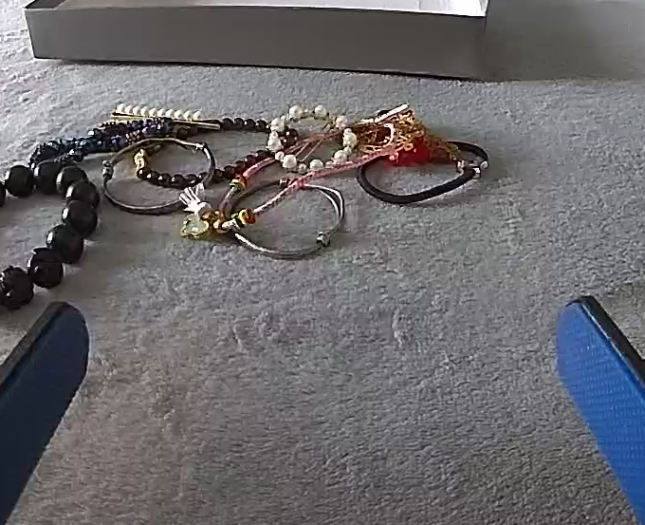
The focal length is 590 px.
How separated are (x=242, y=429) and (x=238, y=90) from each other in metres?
0.206

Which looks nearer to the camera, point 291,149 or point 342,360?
point 342,360

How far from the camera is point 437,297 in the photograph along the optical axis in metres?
0.191

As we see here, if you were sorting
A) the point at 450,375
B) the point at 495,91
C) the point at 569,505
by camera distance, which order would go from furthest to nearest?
the point at 495,91
the point at 450,375
the point at 569,505

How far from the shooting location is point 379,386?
16.5cm

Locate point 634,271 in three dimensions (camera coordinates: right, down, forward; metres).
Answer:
(0.114, 0.008, 0.194)

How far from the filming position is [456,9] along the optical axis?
15.40 inches

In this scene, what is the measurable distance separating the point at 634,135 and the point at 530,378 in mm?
168

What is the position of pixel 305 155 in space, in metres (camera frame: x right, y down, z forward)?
(-0.007, -0.047, 0.256)

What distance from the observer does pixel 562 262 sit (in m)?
0.200

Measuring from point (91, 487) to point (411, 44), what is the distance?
0.262 meters

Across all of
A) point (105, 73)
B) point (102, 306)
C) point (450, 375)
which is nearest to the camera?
point (450, 375)

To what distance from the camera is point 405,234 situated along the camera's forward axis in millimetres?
216

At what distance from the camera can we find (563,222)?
0.216 m

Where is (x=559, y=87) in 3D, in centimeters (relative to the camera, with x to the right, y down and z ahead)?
(13.5, -9.4, 30.0)

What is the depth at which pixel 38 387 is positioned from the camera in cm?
9.1

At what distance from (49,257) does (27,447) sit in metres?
0.123

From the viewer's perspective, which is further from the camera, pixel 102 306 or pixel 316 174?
pixel 316 174

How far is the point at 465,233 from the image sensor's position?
21.5 cm

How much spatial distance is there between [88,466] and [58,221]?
0.116 m

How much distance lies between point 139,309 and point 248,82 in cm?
17.0

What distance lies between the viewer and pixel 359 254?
0.683 ft

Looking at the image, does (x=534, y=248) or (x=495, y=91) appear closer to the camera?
(x=534, y=248)
